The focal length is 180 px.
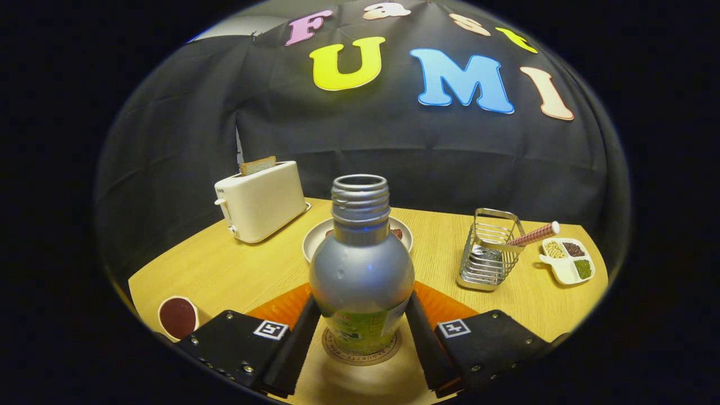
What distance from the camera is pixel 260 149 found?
69.9 centimetres

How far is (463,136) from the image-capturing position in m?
0.424

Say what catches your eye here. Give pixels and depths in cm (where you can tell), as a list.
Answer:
- smooth pale plate (315, 236): 33.9 cm
- shiny wire metal rack (489, 250)
- glossy white divided dish (568, 260)
- light wooden desk (242, 270): 27.1 cm

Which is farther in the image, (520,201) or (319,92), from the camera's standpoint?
(319,92)

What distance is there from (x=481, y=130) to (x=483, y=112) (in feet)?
0.216

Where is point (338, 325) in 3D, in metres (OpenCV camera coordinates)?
(-0.018, 0.088, 0.099)

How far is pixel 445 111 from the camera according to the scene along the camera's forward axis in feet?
1.348

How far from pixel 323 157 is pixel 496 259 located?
0.593 meters

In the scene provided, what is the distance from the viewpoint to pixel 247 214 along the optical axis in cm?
33.3

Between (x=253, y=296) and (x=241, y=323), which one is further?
(x=253, y=296)

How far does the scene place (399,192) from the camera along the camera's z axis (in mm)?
565

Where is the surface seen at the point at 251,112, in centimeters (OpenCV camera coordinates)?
(-53.7, -52.8, 63.3)

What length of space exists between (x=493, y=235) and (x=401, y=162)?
0.349 meters

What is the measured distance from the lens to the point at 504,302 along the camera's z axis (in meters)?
0.149

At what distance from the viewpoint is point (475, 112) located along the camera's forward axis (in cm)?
37.8

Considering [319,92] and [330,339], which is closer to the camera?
[330,339]

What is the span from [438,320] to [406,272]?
39mm

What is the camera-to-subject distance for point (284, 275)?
258 mm
